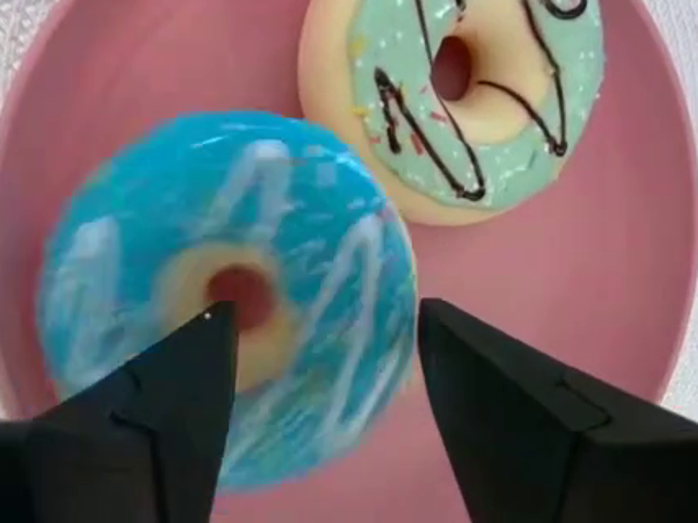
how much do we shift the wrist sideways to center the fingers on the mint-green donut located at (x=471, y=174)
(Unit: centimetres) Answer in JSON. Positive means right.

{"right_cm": 3.4}

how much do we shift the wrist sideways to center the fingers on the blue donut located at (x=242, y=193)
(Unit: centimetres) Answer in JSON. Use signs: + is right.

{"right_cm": -1.8}

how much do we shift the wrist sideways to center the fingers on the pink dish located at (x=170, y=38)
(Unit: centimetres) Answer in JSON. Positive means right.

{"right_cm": -3.8}

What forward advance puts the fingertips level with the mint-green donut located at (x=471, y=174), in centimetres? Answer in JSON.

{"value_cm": 2.7}

